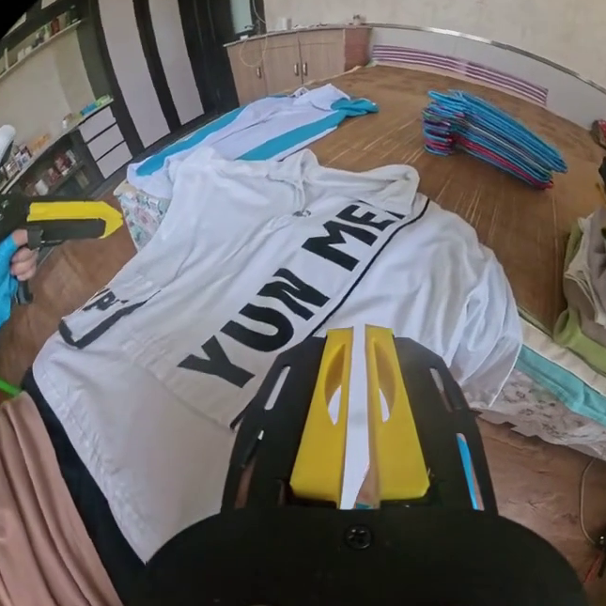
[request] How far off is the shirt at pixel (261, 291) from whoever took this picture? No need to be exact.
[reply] 435mm
